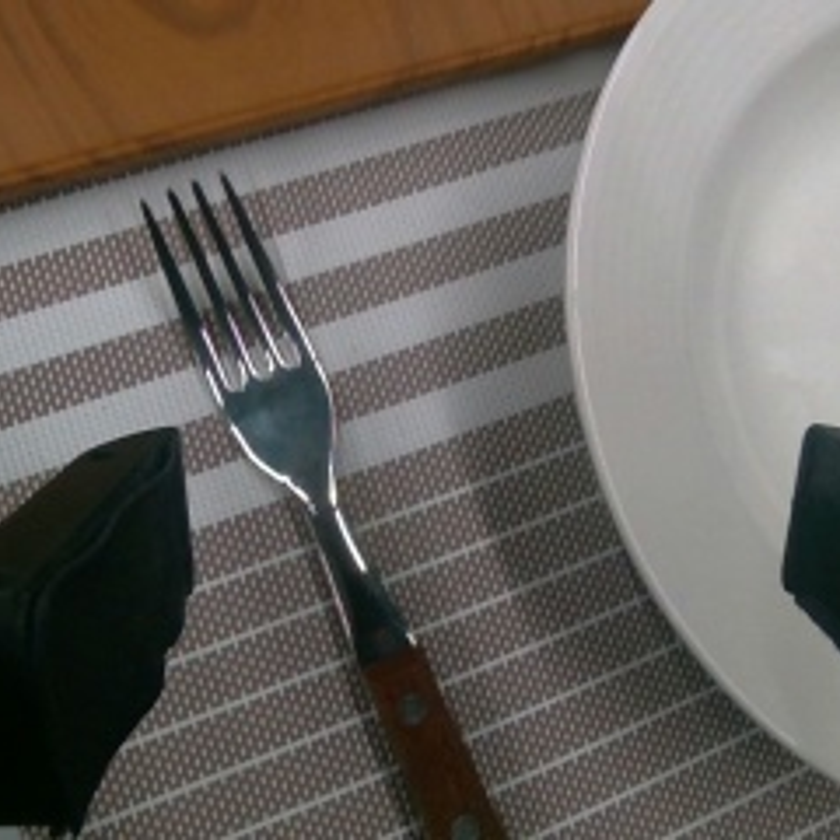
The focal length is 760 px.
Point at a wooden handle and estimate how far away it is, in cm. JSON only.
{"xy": [453, 799], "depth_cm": 15.6}
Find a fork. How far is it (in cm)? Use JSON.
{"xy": [257, 355], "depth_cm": 16.8}
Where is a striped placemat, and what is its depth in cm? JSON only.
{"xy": [12, 306], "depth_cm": 16.2}
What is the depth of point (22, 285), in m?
0.16
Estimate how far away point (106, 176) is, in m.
0.17
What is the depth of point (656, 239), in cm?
15.3
